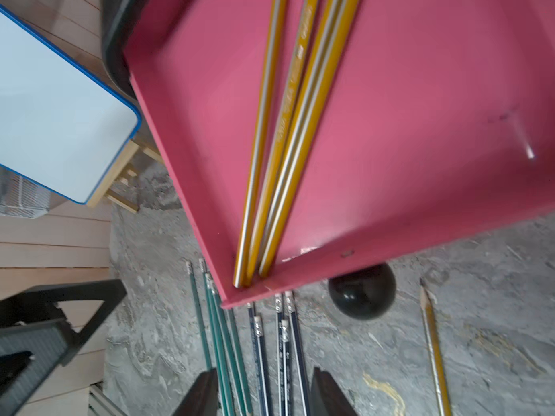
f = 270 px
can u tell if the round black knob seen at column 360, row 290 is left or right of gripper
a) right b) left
a

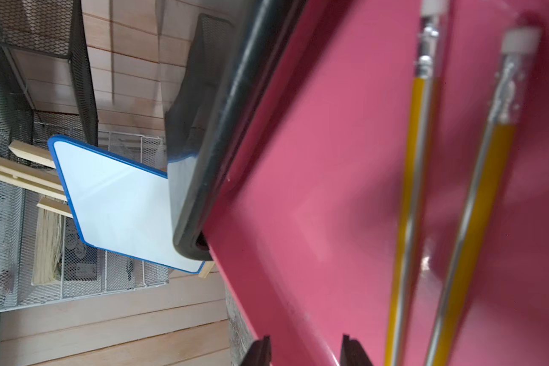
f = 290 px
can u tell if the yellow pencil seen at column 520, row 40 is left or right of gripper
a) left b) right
b

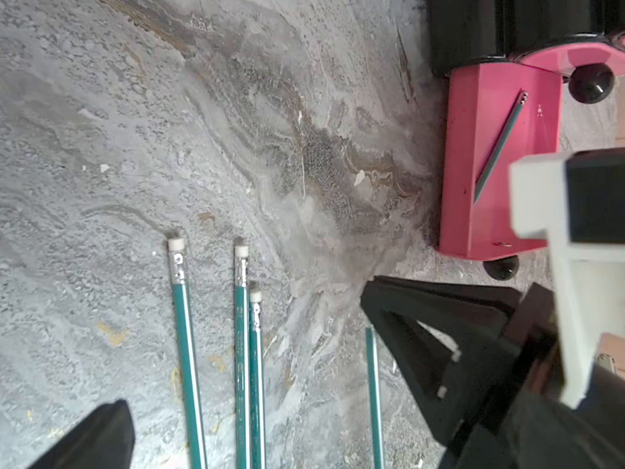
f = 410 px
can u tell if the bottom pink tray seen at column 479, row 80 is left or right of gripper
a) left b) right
b

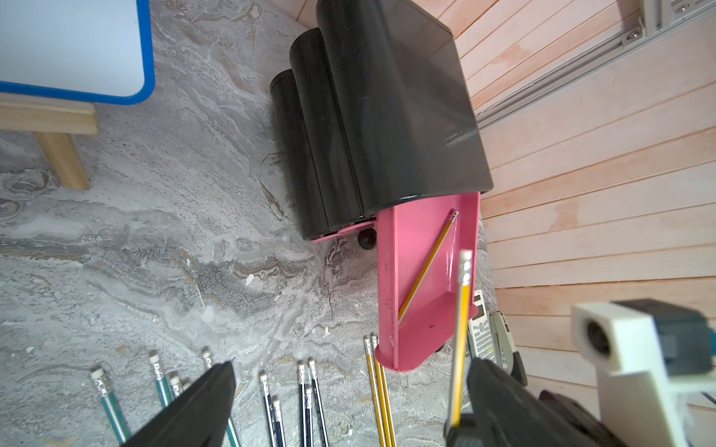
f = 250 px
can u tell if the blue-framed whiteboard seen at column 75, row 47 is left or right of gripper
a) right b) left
b

